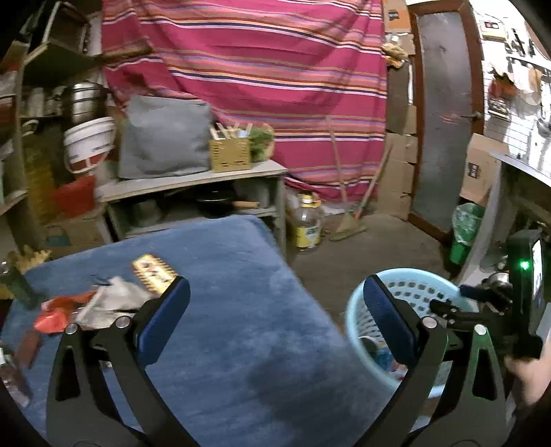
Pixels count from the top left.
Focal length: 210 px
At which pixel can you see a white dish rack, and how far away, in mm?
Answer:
Not in the image.
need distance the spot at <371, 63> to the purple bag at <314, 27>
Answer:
Purple bag not visible.
